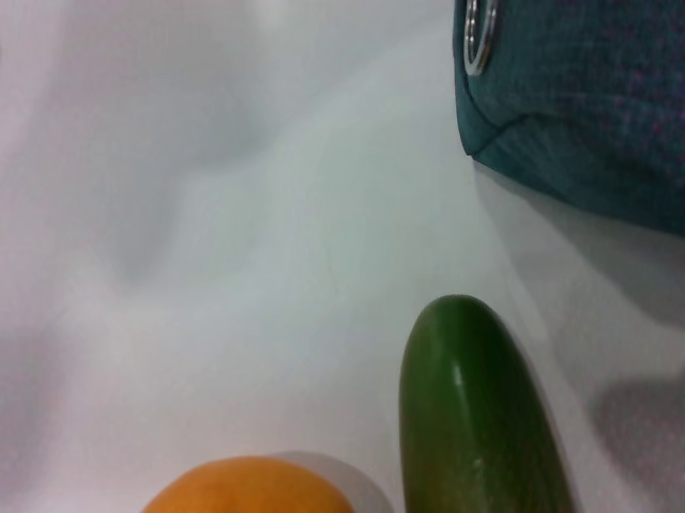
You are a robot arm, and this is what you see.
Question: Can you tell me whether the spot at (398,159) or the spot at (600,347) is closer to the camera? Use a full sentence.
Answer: Comparing the spot at (398,159) with the spot at (600,347), the nearer to the camera is the spot at (600,347).

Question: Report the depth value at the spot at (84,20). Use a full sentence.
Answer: The depth of the spot at (84,20) is 31.3 cm.

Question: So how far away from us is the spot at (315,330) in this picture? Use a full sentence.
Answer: Relative to the camera, the spot at (315,330) sits at a depth of 24.2 cm.

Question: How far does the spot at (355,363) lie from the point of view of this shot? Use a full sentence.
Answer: Looking through the camera, the spot at (355,363) is about 23.5 cm away.

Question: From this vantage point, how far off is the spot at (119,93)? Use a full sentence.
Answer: The camera is separated from the spot at (119,93) by 29.4 cm.

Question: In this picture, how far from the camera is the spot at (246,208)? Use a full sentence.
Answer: The camera is separated from the spot at (246,208) by 26.6 cm.

